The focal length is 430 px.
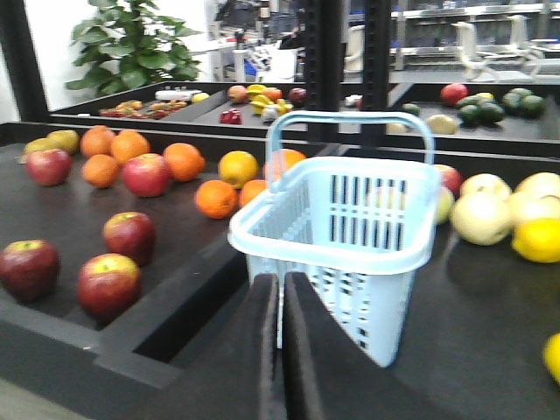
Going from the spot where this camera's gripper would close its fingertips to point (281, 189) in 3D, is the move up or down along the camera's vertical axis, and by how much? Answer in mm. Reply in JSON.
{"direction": "up", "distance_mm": 40}

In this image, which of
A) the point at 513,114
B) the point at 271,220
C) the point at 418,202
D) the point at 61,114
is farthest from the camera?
the point at 61,114

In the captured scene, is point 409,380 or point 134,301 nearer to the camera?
point 409,380

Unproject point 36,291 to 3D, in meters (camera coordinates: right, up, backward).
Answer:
(-0.330, -0.130, -0.598)

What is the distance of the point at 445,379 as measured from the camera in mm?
442

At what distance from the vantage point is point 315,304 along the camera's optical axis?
0.098 meters

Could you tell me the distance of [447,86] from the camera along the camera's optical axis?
156.9 cm

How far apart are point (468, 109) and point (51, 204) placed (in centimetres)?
115.7

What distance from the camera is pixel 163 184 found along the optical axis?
0.947 m

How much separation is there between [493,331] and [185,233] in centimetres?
50.6

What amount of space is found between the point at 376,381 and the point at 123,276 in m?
0.509

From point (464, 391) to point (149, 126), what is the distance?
115.5cm

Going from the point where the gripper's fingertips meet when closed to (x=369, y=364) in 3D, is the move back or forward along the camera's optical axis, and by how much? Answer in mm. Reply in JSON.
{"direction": "back", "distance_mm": 45}

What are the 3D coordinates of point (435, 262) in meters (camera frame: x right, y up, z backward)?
(0.233, -0.098, -0.645)

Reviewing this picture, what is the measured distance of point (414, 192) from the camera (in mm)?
596

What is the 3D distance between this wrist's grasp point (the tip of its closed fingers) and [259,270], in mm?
327

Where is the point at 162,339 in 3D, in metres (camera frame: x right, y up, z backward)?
(-0.119, -0.146, -0.447)

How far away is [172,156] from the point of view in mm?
992

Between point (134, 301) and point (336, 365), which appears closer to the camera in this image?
point (336, 365)

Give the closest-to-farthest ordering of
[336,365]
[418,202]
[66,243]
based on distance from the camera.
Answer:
[336,365], [418,202], [66,243]

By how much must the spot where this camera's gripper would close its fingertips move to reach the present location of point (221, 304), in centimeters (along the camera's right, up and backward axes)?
(-7.1, -10.5, -42.5)

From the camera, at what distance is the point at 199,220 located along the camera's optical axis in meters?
0.829

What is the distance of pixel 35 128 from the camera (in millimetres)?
1420

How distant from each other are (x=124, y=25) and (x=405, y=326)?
9.687ft

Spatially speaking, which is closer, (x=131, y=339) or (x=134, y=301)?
(x=131, y=339)

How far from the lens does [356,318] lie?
0.420 m

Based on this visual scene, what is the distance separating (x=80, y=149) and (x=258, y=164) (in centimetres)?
60.6
